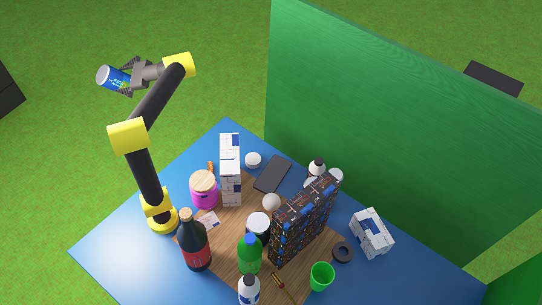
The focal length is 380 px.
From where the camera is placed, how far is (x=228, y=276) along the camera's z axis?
1.091 m

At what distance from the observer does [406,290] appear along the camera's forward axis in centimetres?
109.3

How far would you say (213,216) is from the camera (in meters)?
1.199

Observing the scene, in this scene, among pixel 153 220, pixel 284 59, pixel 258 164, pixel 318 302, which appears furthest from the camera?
pixel 284 59

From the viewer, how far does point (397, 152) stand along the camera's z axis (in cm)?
138.9

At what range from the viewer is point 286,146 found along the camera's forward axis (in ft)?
6.051

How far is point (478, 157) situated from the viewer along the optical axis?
3.873 ft

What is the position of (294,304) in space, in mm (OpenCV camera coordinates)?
(66, 421, 1043)

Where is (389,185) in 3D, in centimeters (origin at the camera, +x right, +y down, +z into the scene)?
(48.5, 13.5, 154.0)

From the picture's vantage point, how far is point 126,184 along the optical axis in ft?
6.810

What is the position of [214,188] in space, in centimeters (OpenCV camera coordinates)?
(-17.3, 11.0, 114.5)

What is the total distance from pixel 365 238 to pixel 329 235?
11.8 cm

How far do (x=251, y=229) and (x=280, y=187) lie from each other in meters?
0.255

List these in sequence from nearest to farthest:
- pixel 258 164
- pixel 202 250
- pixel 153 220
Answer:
pixel 202 250 → pixel 153 220 → pixel 258 164

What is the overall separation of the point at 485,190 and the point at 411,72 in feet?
1.565

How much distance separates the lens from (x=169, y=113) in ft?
7.870

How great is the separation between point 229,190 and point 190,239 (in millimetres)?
247

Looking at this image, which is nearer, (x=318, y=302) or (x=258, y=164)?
(x=318, y=302)

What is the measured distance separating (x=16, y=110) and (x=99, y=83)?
1528mm

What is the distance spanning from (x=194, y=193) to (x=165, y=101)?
317 mm

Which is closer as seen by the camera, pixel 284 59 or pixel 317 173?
pixel 317 173

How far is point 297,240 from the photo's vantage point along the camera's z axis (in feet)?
3.372
